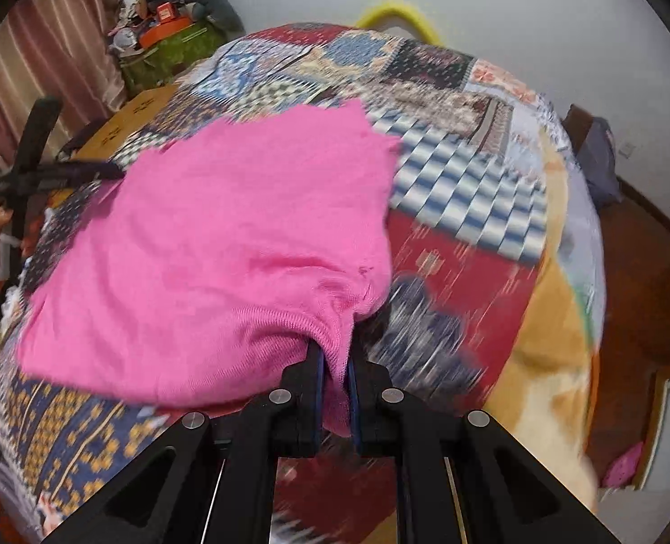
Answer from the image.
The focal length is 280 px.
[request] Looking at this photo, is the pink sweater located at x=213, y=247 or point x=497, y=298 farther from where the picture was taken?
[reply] pink sweater located at x=213, y=247
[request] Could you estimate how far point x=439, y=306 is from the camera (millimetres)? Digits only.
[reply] 140
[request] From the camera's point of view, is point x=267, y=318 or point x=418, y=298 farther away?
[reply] point x=418, y=298
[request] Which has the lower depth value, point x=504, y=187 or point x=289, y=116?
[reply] point x=504, y=187
